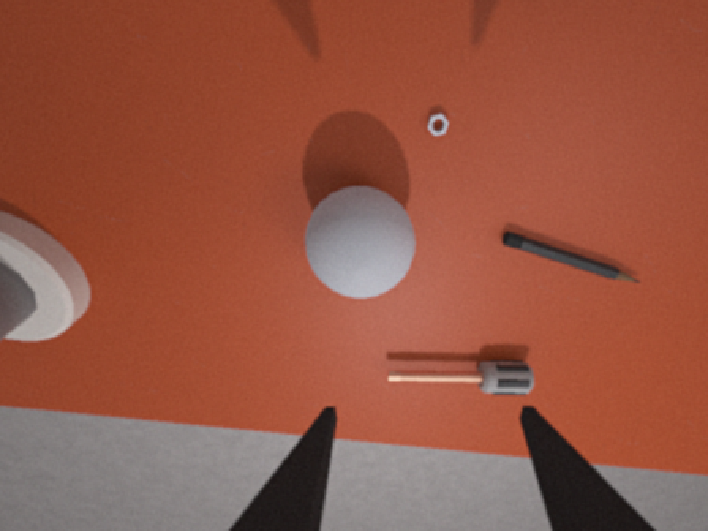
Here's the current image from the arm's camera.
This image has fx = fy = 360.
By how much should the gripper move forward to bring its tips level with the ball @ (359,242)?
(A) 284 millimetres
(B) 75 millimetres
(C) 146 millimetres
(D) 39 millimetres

B

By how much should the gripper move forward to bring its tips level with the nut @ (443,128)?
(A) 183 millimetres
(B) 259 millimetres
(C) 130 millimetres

C

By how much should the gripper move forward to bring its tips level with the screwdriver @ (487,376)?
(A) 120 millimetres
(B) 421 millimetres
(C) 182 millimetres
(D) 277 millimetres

A

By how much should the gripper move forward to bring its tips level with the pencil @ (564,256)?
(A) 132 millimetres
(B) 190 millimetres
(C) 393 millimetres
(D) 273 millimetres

A

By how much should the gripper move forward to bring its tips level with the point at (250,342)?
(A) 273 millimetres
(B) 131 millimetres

B

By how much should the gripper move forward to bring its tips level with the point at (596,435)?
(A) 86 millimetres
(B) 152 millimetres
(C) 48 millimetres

B

